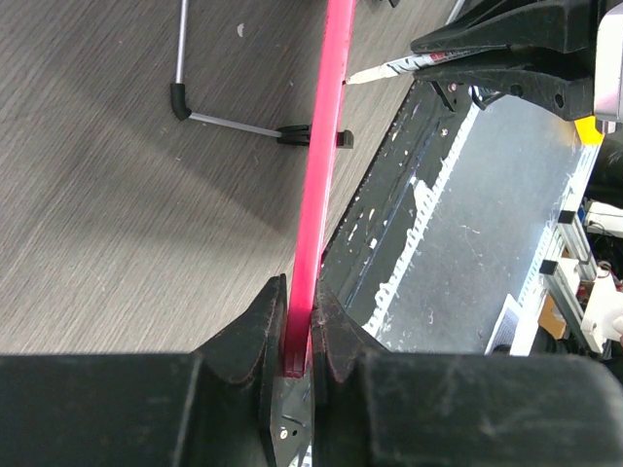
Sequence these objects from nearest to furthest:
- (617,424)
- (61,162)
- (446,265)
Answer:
1. (617,424)
2. (61,162)
3. (446,265)

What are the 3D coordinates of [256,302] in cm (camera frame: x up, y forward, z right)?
(-1.8, 11.2, -1.5)

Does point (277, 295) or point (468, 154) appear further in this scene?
point (468, 154)

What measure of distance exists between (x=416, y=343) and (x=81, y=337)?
0.41 metres

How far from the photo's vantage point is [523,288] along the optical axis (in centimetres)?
76.5

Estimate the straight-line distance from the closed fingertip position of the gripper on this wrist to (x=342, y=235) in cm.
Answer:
29.3

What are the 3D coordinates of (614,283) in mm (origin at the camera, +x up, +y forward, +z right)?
(-117, 992, 710)

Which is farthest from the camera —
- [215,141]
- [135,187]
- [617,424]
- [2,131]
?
[215,141]

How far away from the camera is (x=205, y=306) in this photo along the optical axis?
0.34 m

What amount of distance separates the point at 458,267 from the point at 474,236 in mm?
55

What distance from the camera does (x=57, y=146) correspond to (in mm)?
259

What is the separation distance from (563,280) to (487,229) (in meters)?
0.32

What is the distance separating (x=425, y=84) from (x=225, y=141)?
284 millimetres

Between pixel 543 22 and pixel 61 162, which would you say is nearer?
pixel 543 22

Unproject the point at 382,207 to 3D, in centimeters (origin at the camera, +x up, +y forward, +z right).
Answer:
(2.9, 47.7, 7.9)

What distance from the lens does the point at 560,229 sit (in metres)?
0.85

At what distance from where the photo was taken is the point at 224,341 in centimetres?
8.5

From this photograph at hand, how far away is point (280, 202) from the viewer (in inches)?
14.96

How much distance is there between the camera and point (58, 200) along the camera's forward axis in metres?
0.26

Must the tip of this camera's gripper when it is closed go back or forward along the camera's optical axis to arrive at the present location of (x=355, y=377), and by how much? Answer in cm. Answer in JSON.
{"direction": "back", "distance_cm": 11.1}

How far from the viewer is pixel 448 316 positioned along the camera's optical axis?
0.60m

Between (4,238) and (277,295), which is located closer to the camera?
(277,295)

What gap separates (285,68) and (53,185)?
20.9cm

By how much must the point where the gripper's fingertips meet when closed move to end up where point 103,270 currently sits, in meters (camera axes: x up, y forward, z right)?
(-0.007, 0.136, -0.137)

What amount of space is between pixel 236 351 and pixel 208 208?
26.6 cm

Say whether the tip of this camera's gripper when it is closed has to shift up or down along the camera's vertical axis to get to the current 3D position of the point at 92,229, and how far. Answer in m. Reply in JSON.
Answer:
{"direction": "up", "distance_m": 0.022}

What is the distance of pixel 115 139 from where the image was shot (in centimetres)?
28.0
